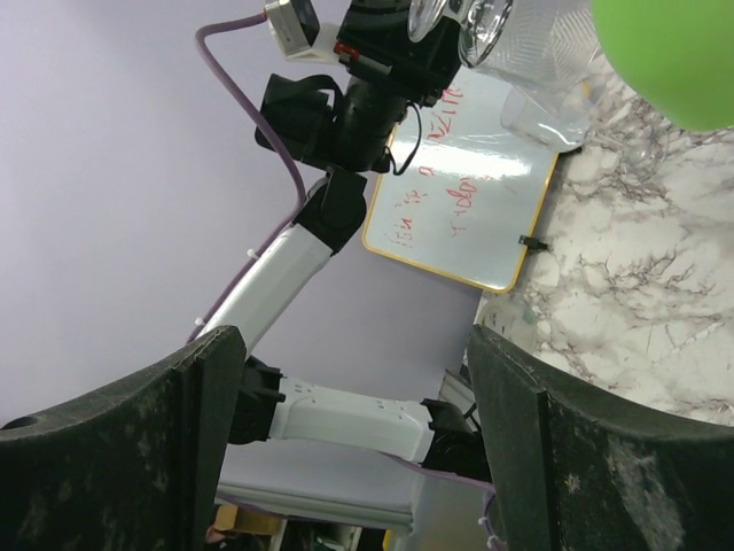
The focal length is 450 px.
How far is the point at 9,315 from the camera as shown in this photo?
733 mm

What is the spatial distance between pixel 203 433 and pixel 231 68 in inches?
31.65

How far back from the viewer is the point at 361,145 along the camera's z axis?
1.419ft

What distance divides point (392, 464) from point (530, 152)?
631 millimetres

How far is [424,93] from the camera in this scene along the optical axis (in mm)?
373

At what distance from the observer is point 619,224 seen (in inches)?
21.30

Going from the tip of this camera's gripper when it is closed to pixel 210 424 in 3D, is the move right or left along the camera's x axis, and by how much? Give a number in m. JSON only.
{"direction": "left", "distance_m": 0.036}

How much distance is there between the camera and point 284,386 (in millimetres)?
530

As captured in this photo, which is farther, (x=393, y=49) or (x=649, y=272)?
(x=649, y=272)

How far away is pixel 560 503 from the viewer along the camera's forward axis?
7.6 cm

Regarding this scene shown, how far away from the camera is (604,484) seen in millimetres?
62

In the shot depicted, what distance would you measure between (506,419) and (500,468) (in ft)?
0.050

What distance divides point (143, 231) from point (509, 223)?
0.610 m

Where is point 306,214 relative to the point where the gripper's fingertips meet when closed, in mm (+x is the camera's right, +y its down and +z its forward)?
(-57, -83, 291)

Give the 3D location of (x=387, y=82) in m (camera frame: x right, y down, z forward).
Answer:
(0.014, -0.162, 0.370)

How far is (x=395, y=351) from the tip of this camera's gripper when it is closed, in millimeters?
737

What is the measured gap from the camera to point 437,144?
2.457ft

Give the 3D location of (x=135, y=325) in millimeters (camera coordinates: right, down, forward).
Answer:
(-408, 81, 777)

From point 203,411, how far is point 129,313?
76.1cm

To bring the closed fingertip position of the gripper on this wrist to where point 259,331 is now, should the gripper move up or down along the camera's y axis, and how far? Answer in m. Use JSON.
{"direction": "down", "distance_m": 0.036}

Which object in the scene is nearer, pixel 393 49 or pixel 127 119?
pixel 393 49

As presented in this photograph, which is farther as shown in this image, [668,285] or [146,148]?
[146,148]

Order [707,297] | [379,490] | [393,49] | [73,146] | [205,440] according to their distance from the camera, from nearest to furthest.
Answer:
[205,440], [393,49], [707,297], [73,146], [379,490]

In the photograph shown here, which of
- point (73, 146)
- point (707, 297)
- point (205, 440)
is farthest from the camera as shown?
point (73, 146)

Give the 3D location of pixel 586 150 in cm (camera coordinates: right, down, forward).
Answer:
(31.1, -18.4, 64.2)

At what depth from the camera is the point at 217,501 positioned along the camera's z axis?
781 millimetres

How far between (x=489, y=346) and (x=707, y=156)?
0.470 m
